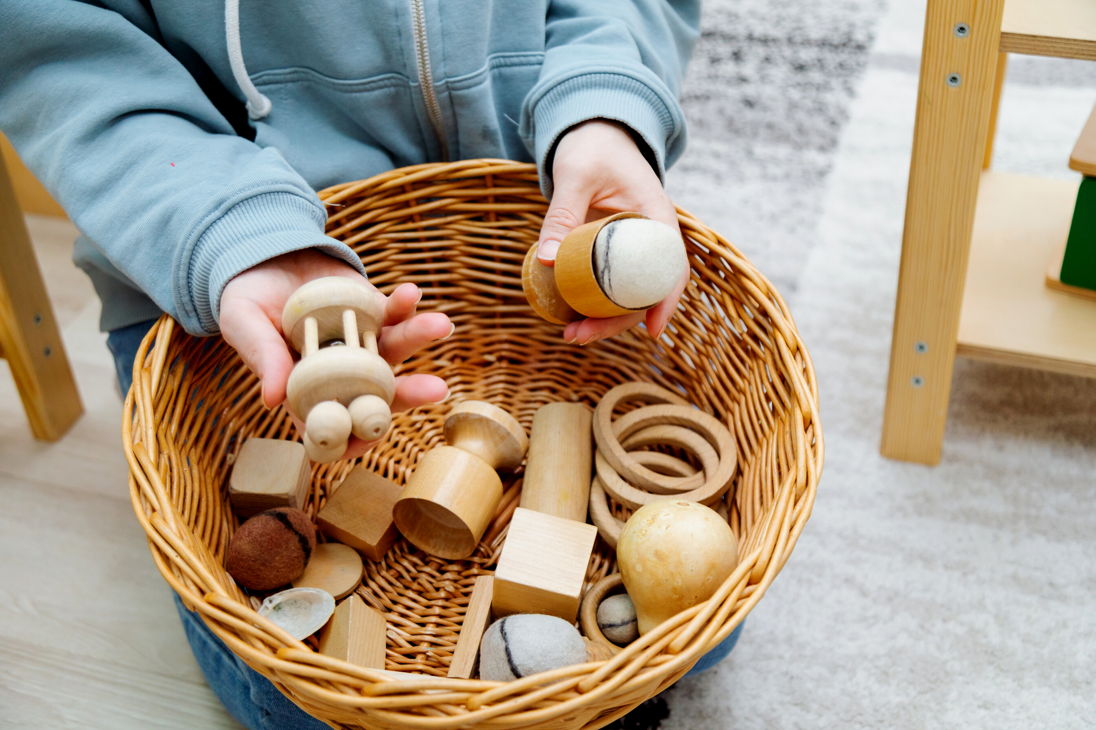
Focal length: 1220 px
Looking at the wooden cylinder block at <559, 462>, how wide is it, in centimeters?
Somewhere near 4 cm.

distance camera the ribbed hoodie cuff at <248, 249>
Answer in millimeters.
645 mm, roughly.

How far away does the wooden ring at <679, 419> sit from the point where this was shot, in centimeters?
Estimated at 73 cm.

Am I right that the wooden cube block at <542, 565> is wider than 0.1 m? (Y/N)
N

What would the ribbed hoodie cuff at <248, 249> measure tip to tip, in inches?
4 in end to end.

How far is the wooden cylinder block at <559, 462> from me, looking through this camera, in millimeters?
I'd say 712 mm.

